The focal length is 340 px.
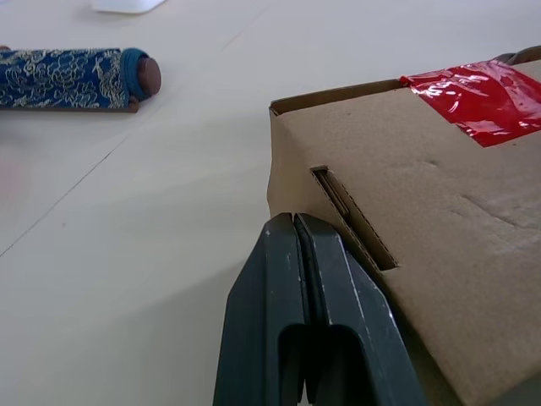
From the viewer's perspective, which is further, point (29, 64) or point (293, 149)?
point (29, 64)

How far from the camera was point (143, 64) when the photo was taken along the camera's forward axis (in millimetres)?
251

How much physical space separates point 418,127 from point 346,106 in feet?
0.08

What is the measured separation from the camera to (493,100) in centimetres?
11.7

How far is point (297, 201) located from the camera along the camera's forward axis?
0.10 m

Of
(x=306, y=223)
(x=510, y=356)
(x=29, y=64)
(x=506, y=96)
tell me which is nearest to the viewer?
(x=510, y=356)

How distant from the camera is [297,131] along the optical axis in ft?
0.34

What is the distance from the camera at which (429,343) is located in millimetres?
64

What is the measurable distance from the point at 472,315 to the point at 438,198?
0.105 ft

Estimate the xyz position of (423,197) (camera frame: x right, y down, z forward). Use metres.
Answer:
(0.040, -0.002, 0.087)

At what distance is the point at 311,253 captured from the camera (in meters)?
0.07

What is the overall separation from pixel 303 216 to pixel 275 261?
1.02 inches

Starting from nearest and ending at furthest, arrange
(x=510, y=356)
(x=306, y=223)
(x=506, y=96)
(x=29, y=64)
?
1. (x=510, y=356)
2. (x=306, y=223)
3. (x=506, y=96)
4. (x=29, y=64)

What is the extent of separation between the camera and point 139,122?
24.5 cm

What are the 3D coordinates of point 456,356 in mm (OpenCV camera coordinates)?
(35, 29, 62)

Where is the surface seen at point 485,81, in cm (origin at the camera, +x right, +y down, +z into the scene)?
(8.2, -4.7, 12.4)

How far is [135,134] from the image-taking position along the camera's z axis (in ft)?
0.77

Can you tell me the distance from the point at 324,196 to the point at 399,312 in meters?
0.03

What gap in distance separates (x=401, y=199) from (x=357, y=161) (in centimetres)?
1.7

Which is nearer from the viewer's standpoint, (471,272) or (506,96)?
(471,272)

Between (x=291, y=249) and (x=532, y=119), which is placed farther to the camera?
(x=532, y=119)

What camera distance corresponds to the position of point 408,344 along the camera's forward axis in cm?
6.7
